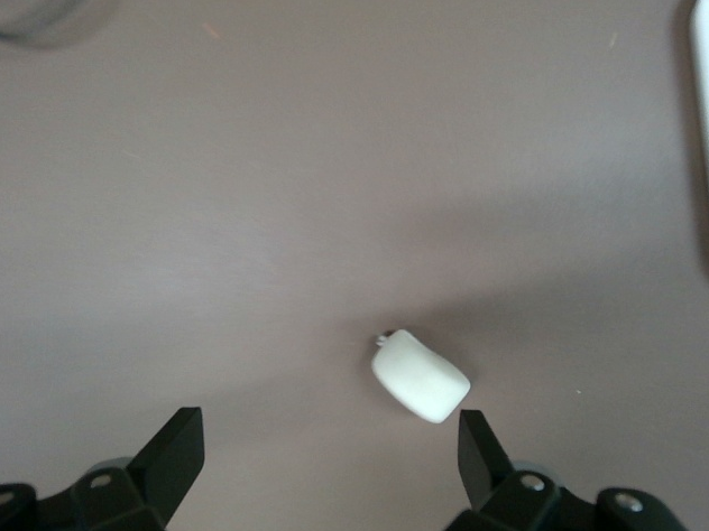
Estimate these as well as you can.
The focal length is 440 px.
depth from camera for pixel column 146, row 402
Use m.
I'd say 0.32 m.
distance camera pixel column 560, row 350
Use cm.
Close to 31 cm.
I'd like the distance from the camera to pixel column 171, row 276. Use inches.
About 12 in.
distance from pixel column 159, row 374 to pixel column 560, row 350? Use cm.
I'd say 29 cm.
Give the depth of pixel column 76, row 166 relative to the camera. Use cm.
The depth is 32 cm.
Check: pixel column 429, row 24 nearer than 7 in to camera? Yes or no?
no
